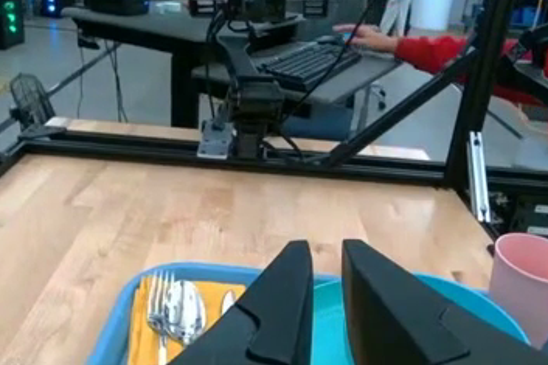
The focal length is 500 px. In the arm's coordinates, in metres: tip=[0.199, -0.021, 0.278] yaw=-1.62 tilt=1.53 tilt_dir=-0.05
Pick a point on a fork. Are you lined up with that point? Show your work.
Fork: pixel (162, 281)
Going straight down, the gripper lands: below the image
Gap right in the image ~ -0.095 m
Gap up in the image ~ 0.330 m
Image right, in the arm's axes = (cos(yaw), sin(yaw)) = (cos(-1.62), sin(-1.62)) = (-0.049, -0.999)
Image up, in the arm's axes = (-sin(yaw), cos(yaw)) = (0.999, -0.049)
Move = gap right * image right + gap up * image up = -0.095 * (-0.049, -0.999) + 0.330 * (0.999, -0.049) = (0.334, 0.079) m
Target = tip + move = (0.199, -0.021) + (0.334, 0.079) = (0.533, 0.058) m
Distance to move = sqrt(0.334**2 + 0.079**2) = 0.343 m
Lined up (within 0.02 m)? 0.343 >= 0.02, so no
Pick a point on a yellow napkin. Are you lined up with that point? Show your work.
Yellow napkin: pixel (143, 339)
Going straight down, the gripper lands: below the image
Gap right in the image ~ -0.097 m
Gap up in the image ~ 0.263 m
Image right, in the arm's axes = (cos(yaw), sin(yaw)) = (cos(-1.62), sin(-1.62)) = (-0.049, -0.999)
Image up, in the arm's axes = (-sin(yaw), cos(yaw)) = (0.999, -0.049)
Move = gap right * image right + gap up * image up = -0.097 * (-0.049, -0.999) + 0.263 * (0.999, -0.049) = (0.267, 0.084) m
Target = tip + move = (0.199, -0.021) + (0.267, 0.084) = (0.466, 0.063) m
Distance to move = sqrt(0.267**2 + 0.084**2) = 0.280 m
Lined up (within 0.02 m)? 0.280 >= 0.02, so no
